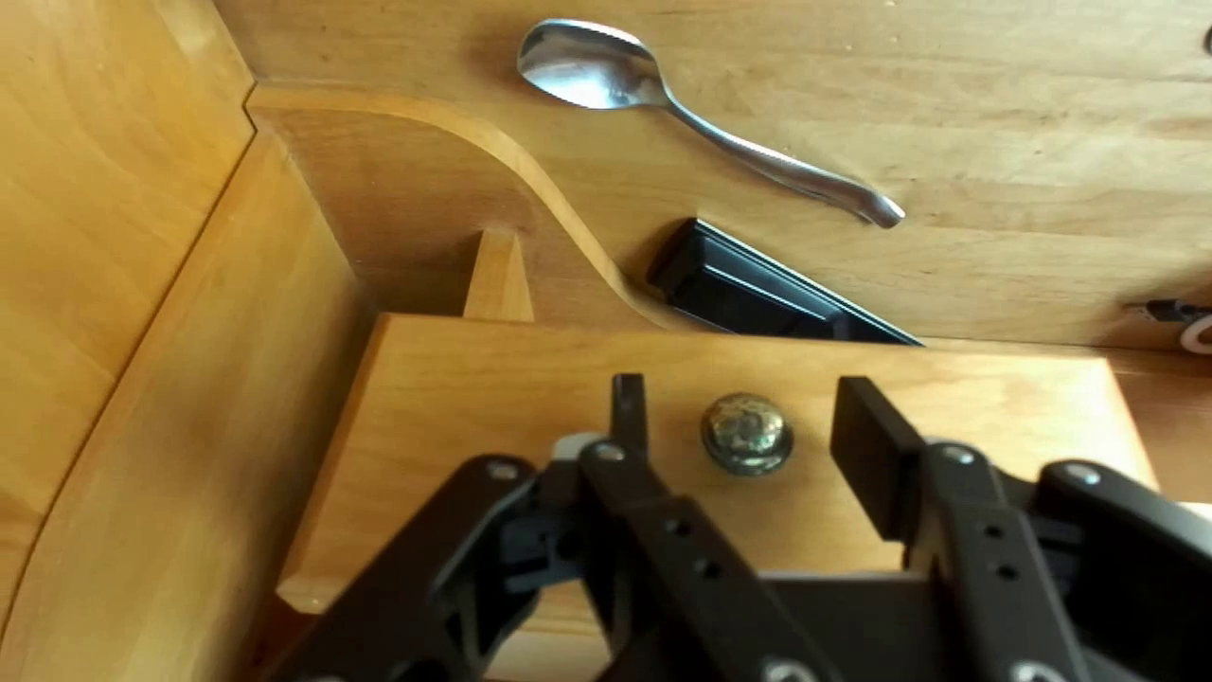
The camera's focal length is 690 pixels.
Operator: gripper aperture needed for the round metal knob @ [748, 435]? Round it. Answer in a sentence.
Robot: The physical width of the round metal knob @ [748, 435] comes out to 2 centimetres.
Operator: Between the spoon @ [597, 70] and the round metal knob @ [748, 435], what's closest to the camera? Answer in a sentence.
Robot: Measured from the camera, the closer of the spoon @ [597, 70] and the round metal knob @ [748, 435] is the round metal knob.
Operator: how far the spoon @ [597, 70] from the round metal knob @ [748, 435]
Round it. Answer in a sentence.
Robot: The spoon @ [597, 70] and the round metal knob @ [748, 435] are 18 centimetres apart.
